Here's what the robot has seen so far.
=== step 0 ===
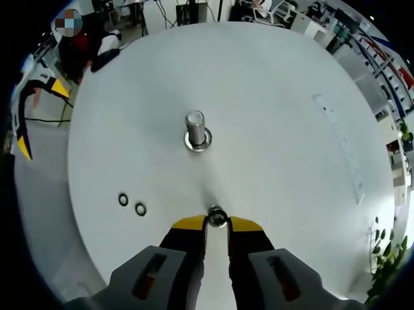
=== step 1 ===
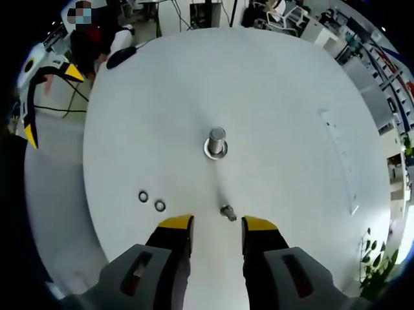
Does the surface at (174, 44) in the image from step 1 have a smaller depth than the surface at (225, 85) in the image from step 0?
No.
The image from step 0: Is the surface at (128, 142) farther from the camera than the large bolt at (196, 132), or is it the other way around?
The surface at (128, 142).
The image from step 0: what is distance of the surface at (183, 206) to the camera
0.166 metres.
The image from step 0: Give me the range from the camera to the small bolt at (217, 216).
0.124 metres.
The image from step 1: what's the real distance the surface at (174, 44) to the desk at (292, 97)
0.362 metres.
